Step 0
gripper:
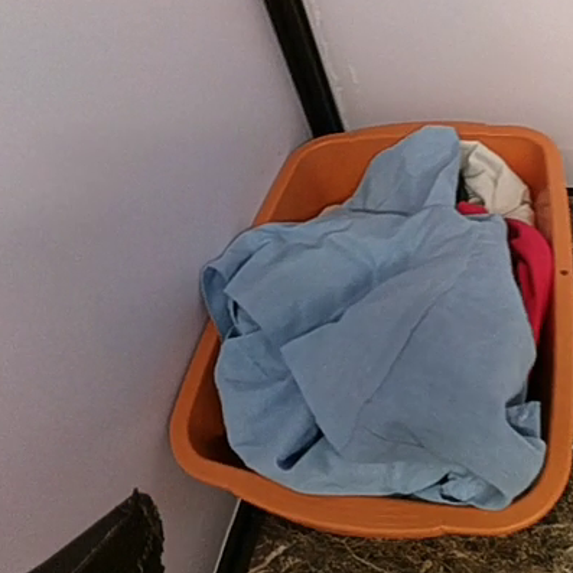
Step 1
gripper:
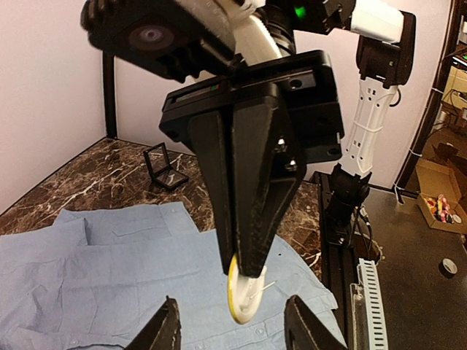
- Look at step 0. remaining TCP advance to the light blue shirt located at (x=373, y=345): 18.0 centimeters
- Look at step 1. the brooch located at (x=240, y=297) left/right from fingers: 0.3 centimeters right
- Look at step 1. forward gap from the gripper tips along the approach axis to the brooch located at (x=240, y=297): 1.0 centimeters
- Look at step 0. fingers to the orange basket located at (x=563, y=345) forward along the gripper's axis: 19.8 centimeters
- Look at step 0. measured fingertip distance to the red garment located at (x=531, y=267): 28.5 centimeters
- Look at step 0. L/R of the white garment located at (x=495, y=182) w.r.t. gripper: right
